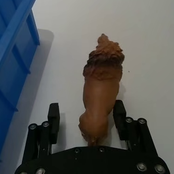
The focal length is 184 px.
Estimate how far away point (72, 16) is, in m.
0.29
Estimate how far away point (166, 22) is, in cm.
26.8
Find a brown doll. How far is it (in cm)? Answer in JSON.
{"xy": [103, 83], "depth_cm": 14.5}
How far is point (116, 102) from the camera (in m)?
0.16
